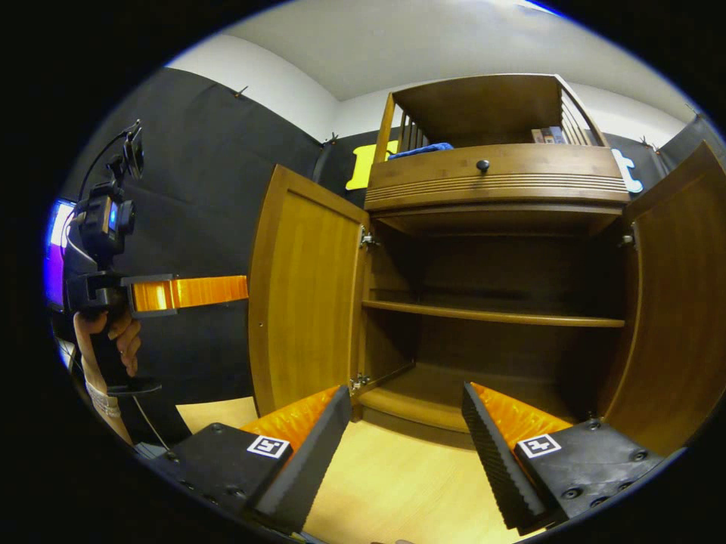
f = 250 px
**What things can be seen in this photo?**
There is a wooden cabinet with its doors ajar, a blue item on top of it, a hand holding a black device with an orange finger, and two black and orange gripper fingers in front.

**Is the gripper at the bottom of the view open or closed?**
It is open

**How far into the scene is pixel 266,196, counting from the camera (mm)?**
Close to 342 mm.

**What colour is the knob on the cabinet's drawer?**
Black

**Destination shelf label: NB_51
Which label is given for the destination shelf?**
The destination shelf label is NB_51.

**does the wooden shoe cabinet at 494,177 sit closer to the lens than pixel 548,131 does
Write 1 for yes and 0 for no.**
1

